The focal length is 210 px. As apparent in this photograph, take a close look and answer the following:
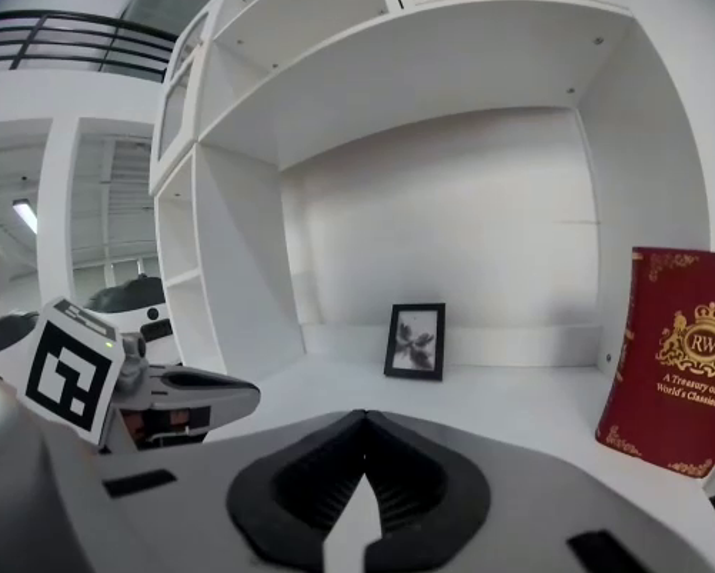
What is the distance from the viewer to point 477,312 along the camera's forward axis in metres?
0.408

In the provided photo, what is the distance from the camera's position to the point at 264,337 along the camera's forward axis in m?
0.455

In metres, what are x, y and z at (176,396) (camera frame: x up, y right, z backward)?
(-0.078, -0.138, -0.123)

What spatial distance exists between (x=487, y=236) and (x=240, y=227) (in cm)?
50.4

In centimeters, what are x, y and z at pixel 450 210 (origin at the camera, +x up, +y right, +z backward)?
(16.1, 19.0, -41.9)

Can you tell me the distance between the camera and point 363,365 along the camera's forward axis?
0.452 metres

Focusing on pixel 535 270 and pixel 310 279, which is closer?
pixel 535 270

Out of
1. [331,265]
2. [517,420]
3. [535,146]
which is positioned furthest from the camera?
[331,265]

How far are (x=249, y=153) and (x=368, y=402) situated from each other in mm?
563

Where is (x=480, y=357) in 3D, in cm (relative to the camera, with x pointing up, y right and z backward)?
(-13.7, 24.1, -37.0)

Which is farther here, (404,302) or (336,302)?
(336,302)

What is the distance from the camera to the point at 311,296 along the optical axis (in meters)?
0.632

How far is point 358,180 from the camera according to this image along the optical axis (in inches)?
20.24

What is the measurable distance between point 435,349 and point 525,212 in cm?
32.0

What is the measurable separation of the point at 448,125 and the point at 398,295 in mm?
395

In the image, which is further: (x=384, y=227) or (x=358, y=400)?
(x=384, y=227)

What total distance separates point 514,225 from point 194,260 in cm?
79.2

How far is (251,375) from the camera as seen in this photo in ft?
1.351

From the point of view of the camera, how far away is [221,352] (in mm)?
363

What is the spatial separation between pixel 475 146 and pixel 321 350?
59.0cm

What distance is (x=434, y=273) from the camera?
0.450 m

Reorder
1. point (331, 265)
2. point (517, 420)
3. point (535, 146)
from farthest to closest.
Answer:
point (331, 265)
point (535, 146)
point (517, 420)

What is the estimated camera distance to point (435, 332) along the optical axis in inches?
15.42
